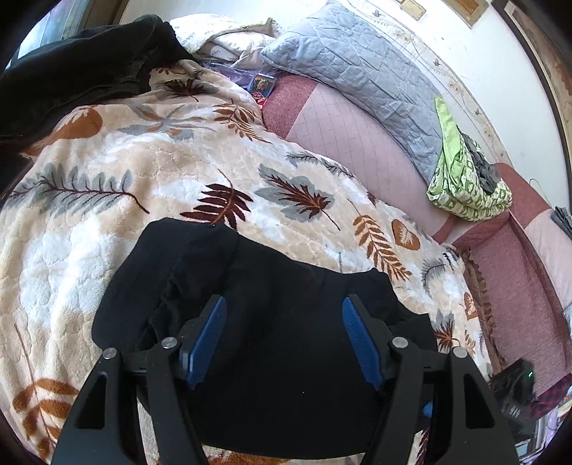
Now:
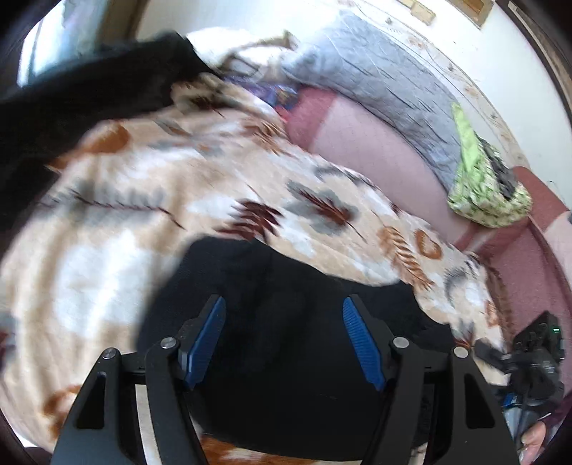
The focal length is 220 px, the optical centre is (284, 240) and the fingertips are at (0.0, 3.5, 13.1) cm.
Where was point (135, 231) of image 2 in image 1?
[100, 217]
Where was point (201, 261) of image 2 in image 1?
[164, 246]
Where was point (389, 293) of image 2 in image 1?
[364, 283]
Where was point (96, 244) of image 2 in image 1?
[62, 230]
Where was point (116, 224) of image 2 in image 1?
[82, 210]
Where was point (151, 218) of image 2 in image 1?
[117, 202]
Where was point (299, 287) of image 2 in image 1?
[267, 274]
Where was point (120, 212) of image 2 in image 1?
[87, 197]
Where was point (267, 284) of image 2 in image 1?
[232, 271]
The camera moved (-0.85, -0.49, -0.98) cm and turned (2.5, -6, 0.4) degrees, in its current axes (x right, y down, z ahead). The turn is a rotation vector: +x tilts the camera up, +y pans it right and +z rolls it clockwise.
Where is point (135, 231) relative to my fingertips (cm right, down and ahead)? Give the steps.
Same point in image 1: (100, 217)
Lens distortion: too large to triangulate
Estimated depth ≈ 16.8 cm
Right of the camera ≈ -13.7 cm
Down from the camera ≈ -0.8 cm
From the fingertips = (right, down, depth) - fingertips = (-13.7, -0.8, 16.8) - (0.0, 3.5, 13.1) = (-13.7, -4.3, 3.7) cm
Between the fingers? no
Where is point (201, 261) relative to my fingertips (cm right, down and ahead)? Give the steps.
Same point in image 1: (164, 246)
Lens distortion: too large to triangulate
Estimated depth ≈ 15.0 cm
Right of the camera ≈ -6.0 cm
Down from the camera ≈ 1.5 cm
From the fingertips = (right, down, depth) - fingertips = (-6.0, 1.5, 15.0) - (0.0, 3.5, 13.1) = (-6.0, -2.0, 1.9) cm
Between the fingers? no
